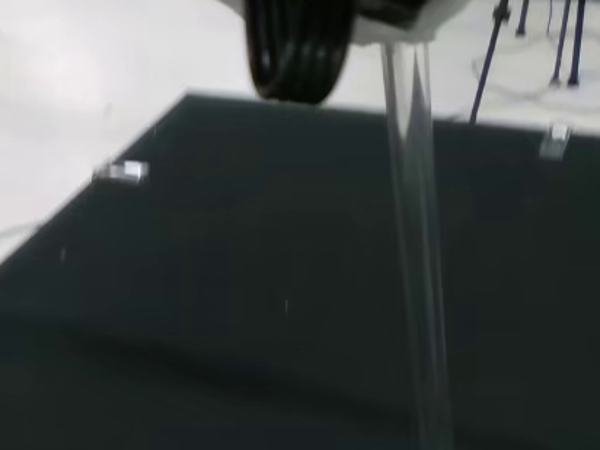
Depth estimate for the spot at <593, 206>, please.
65.0 centimeters
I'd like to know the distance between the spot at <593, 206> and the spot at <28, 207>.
165.6 centimeters
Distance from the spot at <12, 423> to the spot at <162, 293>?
13.6 centimeters
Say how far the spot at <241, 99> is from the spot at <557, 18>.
223.4 centimeters
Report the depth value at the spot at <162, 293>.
60.5 centimeters
